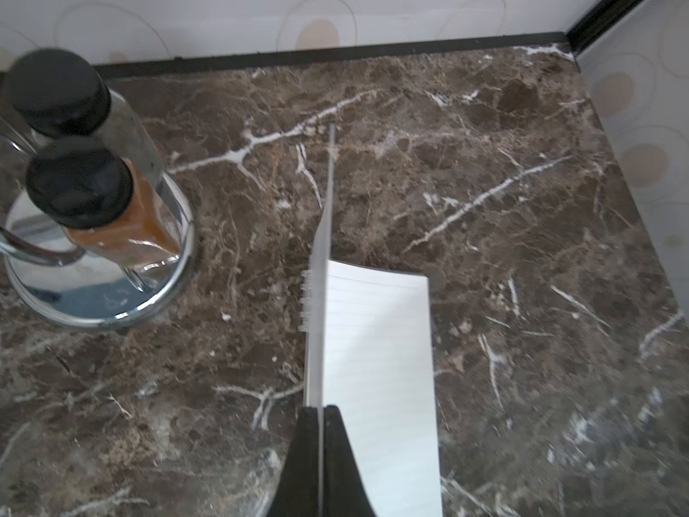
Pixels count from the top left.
<question>Depth reading at pixel column 659, row 472, in metres?</question>
<answer>Around 0.35 meters.</answer>
<question>Camera distance of pixel column 473, row 221, in metres?</question>
<answer>Its depth is about 0.35 meters.</answer>
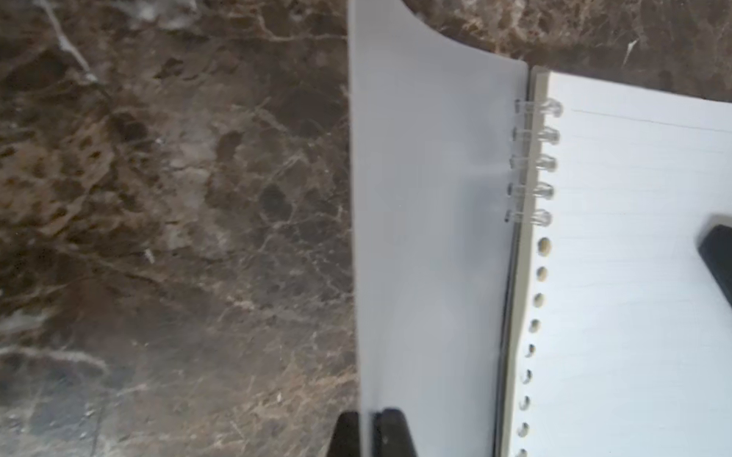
<question>Depth reading at pixel column 727, row 275, in metres?</question>
<answer>Around 0.22 meters.</answer>
<question>Camera distance of pixel column 163, row 416, in metres?</question>
<answer>Its depth is about 0.13 meters.</answer>
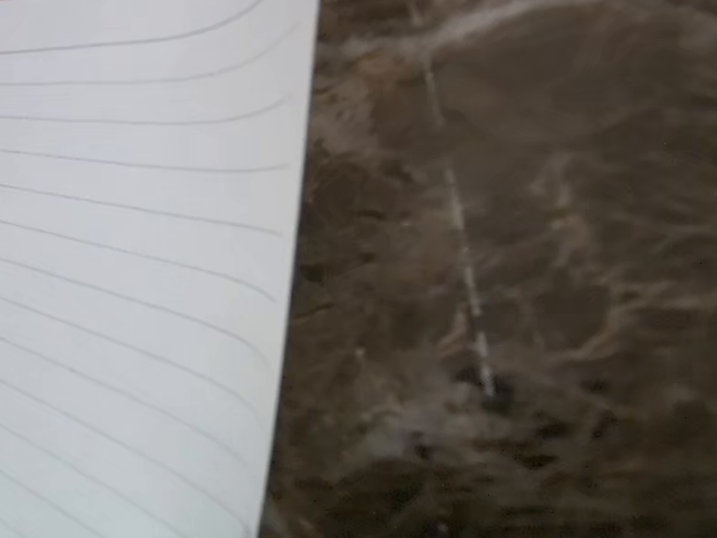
<question>Depth reading at pixel column 649, row 55, in metres?</question>
<answer>Around 0.09 meters.</answer>
<question>Camera distance of pixel column 265, row 138, in metres?</question>
<answer>Its depth is about 0.11 meters.</answer>
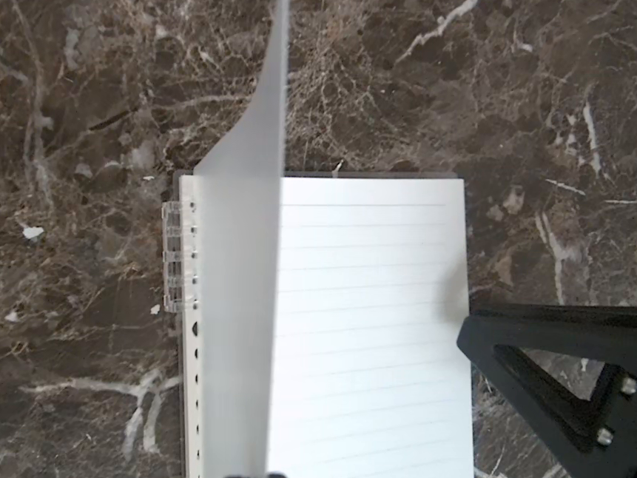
<question>Depth reading at pixel column 457, row 317, in metres?</question>
<answer>Around 0.27 meters.</answer>
<question>Camera distance of pixel column 154, row 200, in metres?</question>
<answer>Its depth is about 0.20 meters.</answer>
